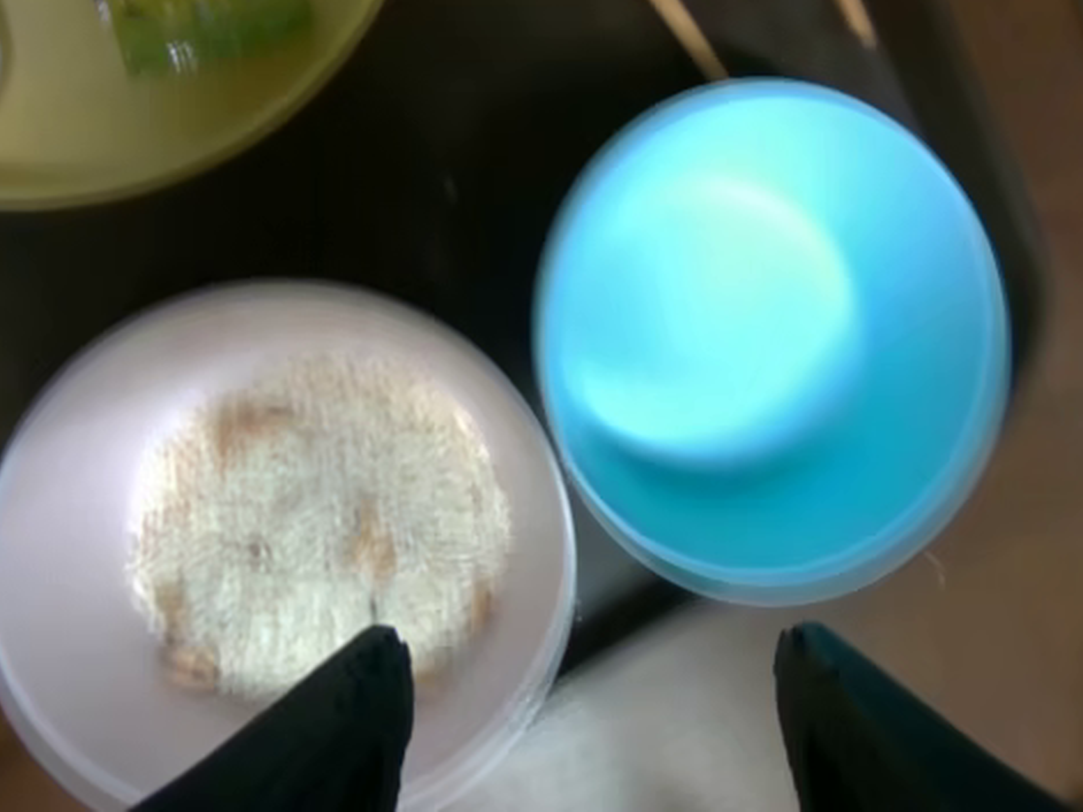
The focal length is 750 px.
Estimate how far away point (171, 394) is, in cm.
16.7
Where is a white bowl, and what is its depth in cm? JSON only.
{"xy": [113, 730], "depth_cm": 16.8}
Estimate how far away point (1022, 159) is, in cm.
24.2
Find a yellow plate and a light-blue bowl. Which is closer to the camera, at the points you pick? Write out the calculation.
Yellow plate: at (93, 134), depth ≈ 17.9 cm
Light-blue bowl: at (773, 343), depth ≈ 21.9 cm
Comparison: 17.9 < 21.9
Closer: yellow plate
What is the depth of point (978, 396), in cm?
18.5
